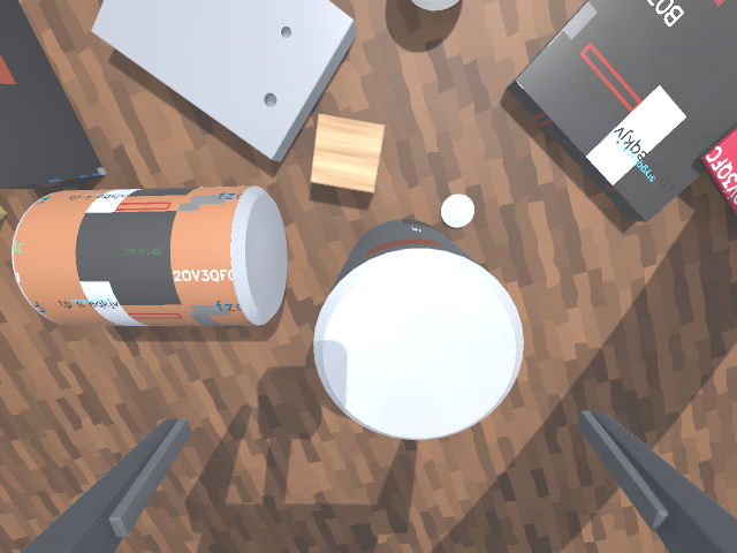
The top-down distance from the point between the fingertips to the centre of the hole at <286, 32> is 14.8cm.
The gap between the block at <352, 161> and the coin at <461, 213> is 4.2cm.
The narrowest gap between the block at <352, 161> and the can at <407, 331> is 1.9cm.
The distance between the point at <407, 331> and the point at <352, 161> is 11.2cm.
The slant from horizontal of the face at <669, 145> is 0°.
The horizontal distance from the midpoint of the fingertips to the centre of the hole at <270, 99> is 12.4cm.
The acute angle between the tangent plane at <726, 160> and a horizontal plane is 10°.
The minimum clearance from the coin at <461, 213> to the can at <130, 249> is 9.7cm.
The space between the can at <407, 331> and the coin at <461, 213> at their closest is 0.6cm.
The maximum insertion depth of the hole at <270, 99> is 0.6cm.
